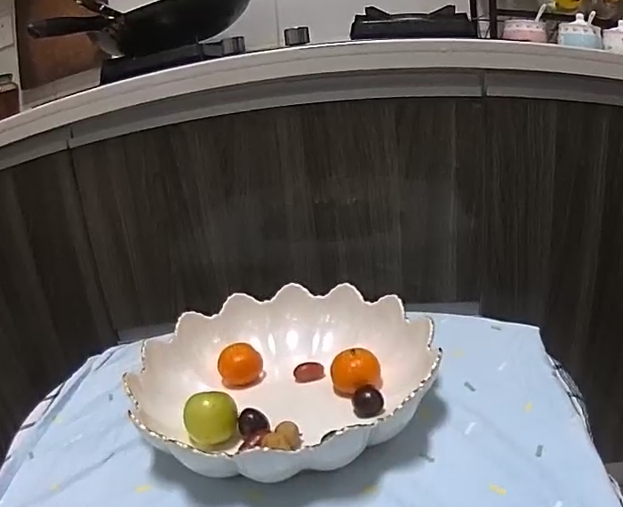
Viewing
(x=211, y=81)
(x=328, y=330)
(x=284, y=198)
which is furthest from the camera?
(x=284, y=198)

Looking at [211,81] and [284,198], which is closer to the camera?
[211,81]

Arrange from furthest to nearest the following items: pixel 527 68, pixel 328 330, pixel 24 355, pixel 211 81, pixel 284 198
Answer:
pixel 24 355, pixel 284 198, pixel 211 81, pixel 527 68, pixel 328 330

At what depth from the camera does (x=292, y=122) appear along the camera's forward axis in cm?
73.1

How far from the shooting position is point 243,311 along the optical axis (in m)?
0.597

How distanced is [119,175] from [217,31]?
1.255ft

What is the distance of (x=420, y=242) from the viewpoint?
0.767 meters

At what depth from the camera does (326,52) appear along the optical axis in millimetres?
670

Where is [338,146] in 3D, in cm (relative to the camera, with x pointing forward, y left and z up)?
(73.6, -3.3, 14.6)

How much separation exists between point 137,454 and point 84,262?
448 mm

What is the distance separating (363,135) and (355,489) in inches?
18.93

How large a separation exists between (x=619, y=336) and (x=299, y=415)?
1.908ft

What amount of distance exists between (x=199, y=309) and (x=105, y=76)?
0.490m

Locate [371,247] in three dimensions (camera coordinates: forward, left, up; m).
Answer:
(0.778, -0.085, 0.009)

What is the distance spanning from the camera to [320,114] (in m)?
0.724

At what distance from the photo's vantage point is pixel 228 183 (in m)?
0.767

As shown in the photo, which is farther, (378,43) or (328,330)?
(378,43)

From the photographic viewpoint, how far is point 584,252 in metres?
0.739

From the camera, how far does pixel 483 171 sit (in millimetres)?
723

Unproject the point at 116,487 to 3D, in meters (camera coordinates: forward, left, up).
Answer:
(0.419, 0.173, -0.188)

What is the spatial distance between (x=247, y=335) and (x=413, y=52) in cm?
40.2

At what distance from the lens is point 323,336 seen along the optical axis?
22.70 inches

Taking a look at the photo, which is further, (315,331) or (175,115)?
(175,115)
